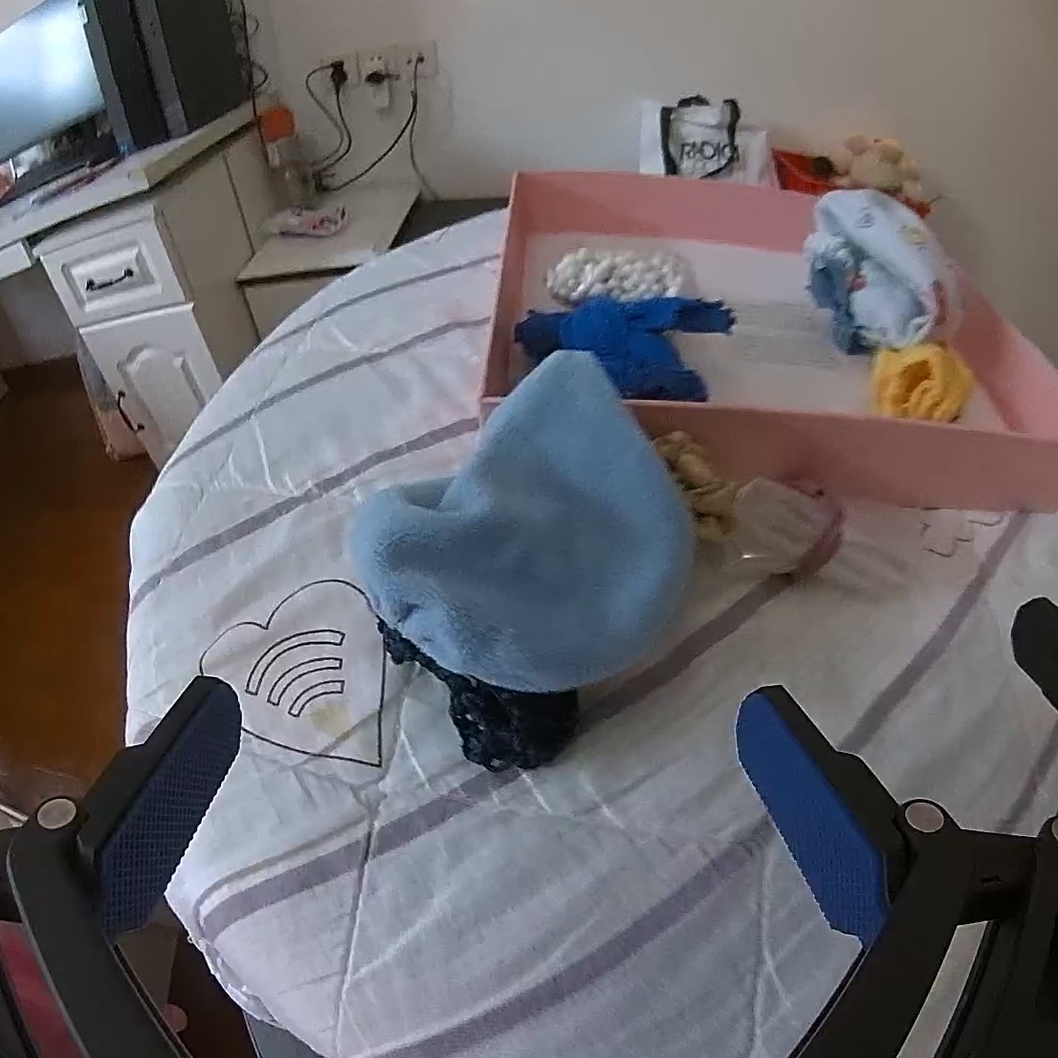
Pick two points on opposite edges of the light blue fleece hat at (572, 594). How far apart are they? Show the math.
True size ~ 8.0 cm
Edges: (467, 463), (630, 666)
Size in the image = sqrt((630 - 467)**2 + (666 - 463)**2) = 260 px
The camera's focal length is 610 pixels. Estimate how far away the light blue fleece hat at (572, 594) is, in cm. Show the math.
Depth = focal length * true size / size in the image = 610 * 8.0 / 260 = 18.8 cm
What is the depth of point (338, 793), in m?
0.22
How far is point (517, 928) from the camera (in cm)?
18.0
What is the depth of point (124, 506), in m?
1.61
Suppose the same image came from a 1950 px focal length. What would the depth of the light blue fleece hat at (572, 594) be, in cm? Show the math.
Depth = focal length * true size / size in the image = 1950 * 8.0 / 260 = 60.0 cm
